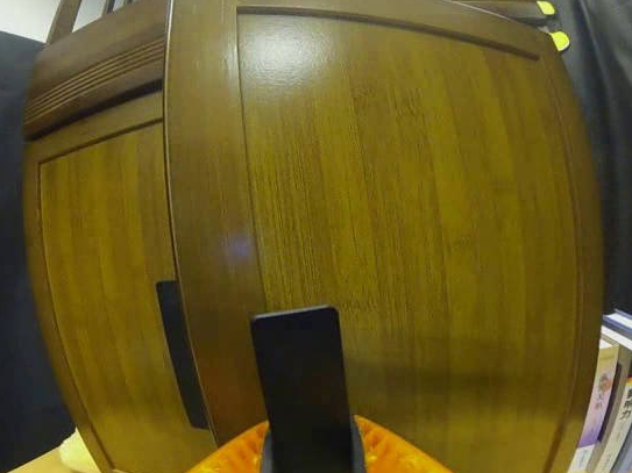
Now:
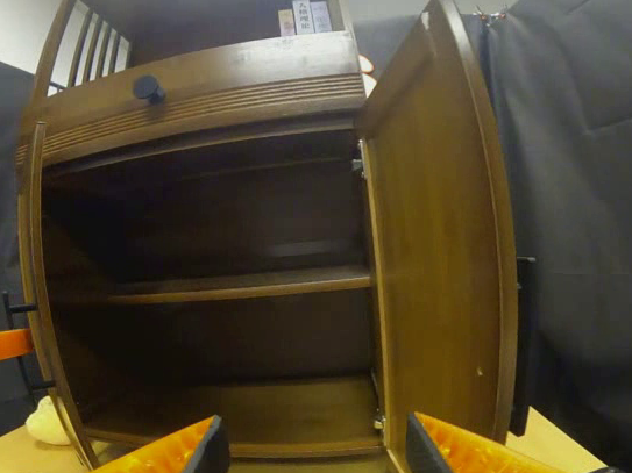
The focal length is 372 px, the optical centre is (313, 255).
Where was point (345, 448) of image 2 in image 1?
hidden
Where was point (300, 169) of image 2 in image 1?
hidden
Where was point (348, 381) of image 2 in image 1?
hidden
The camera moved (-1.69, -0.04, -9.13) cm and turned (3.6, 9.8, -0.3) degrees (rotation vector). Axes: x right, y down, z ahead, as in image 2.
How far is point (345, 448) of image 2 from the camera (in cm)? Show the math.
In image 1: hidden, so can't triangulate
Depth by eye ≈ 47.3 cm
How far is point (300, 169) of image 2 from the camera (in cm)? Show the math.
In image 1: hidden, so can't triangulate
Depth by eye ≈ 77.7 cm
